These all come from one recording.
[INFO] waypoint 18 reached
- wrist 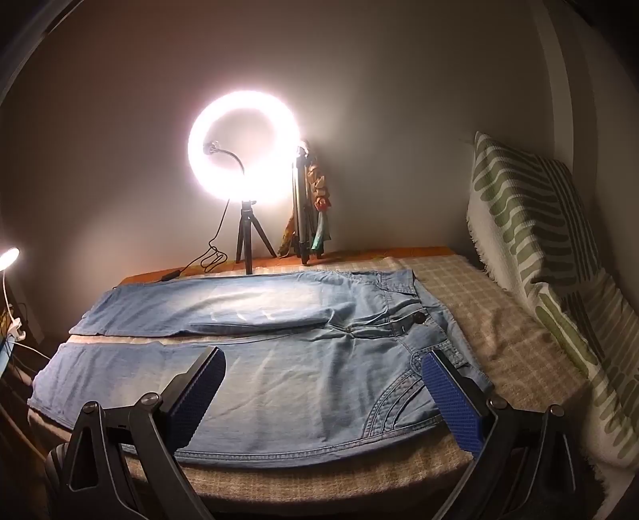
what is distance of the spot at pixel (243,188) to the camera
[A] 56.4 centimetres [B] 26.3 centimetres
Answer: A
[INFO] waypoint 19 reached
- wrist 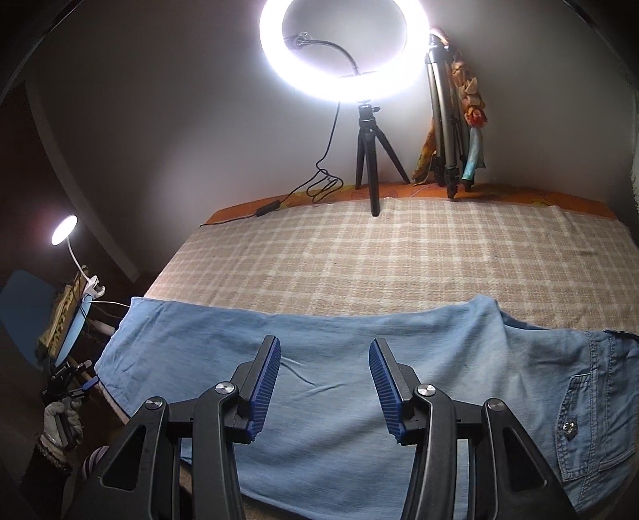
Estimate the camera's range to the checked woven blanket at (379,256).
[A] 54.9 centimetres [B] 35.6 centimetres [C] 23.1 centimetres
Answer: B
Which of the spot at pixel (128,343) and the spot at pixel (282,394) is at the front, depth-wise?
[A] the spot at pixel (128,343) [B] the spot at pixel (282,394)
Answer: B
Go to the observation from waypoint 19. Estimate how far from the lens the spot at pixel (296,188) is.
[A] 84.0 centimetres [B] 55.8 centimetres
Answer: B
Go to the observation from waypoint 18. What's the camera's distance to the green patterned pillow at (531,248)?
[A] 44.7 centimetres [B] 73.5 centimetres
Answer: A
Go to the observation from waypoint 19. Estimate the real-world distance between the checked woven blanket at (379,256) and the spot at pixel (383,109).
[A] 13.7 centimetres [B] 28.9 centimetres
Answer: B
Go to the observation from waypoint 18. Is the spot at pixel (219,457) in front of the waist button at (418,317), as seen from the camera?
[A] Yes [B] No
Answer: A
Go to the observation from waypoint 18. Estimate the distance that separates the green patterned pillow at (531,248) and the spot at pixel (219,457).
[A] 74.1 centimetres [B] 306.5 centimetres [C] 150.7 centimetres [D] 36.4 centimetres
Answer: A
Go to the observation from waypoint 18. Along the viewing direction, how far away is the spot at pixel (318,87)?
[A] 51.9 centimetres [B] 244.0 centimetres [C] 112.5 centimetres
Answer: A
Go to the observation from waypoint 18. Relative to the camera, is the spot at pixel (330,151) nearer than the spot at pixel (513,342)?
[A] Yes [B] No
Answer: B
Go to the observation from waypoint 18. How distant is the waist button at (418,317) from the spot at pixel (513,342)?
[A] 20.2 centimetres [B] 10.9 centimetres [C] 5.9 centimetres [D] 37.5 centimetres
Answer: A
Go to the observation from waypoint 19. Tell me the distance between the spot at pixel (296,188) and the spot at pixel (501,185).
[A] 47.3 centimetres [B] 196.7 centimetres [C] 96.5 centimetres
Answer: A
